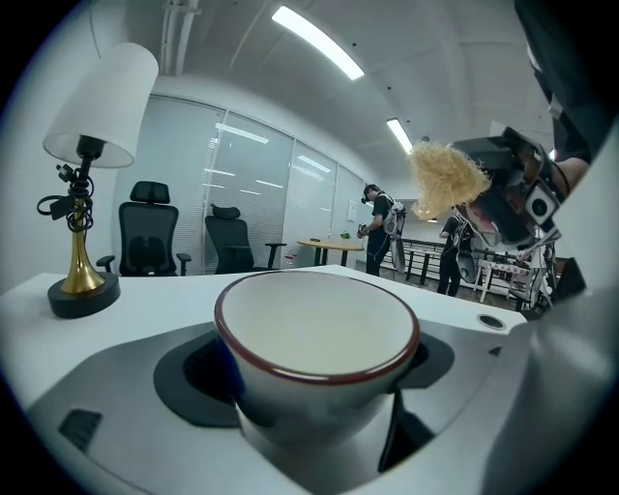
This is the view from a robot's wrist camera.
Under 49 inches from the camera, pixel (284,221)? no
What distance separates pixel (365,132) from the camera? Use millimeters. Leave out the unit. 2976
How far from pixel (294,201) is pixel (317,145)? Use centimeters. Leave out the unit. 123.3
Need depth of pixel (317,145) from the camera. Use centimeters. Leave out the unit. 239.3
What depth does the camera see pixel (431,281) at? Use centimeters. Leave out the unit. 294.4
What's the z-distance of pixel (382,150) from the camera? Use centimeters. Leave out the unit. 347.7
